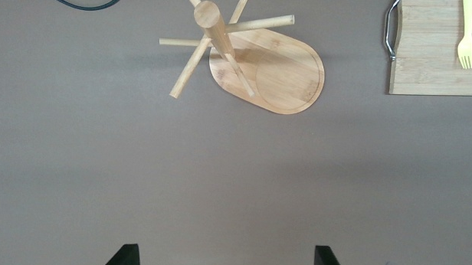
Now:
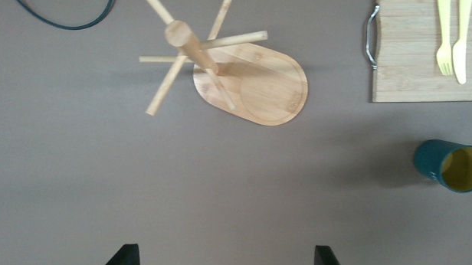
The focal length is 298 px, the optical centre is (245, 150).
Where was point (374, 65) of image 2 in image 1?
[393, 56]
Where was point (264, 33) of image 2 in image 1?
[292, 17]
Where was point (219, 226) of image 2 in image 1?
[229, 213]
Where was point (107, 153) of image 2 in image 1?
[120, 137]
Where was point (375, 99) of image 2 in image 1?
[391, 91]
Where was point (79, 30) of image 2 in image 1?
[95, 10]
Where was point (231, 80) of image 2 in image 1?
[248, 66]
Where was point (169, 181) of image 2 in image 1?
[181, 167]
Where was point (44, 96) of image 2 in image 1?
[58, 77]
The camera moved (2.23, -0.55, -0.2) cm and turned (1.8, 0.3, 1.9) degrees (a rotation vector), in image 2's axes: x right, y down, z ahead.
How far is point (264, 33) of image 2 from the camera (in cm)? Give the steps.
Match in image 1: (292, 17)
Lens distortion: small
With the camera's turn undone = (292, 17) rotated by (-1.8, -0.3, -1.9) degrees = (286, 27)
Shift in x = 286 - 264 = 22 px
Pixels from centre = 286 - 245 = 41 px
Depth = (focal length * move right - pixels from centre * move ahead) / shift = (298 * 2.23 - 41 * (-0.2)) / 22 = (664.54 - (-8.2)) / 22 = 672.74 / 22 = 30.6 cm
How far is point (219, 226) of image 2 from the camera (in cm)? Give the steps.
Match in image 1: (229, 213)
Lens distortion: small
With the camera's turn undone = (229, 213) rotated by (-1.8, -0.3, -1.9) degrees = (230, 223)
Shift in x = 230 - 219 = 11 px
Pixels from centre = 230 - 245 = -15 px
Depth = (focal length * move right - pixels from centre * move ahead) / shift = (298 * 2.23 - (-15) * (-0.2)) / 11 = (664.54 - 3) / 11 = 661.54 / 11 = 60.1 cm
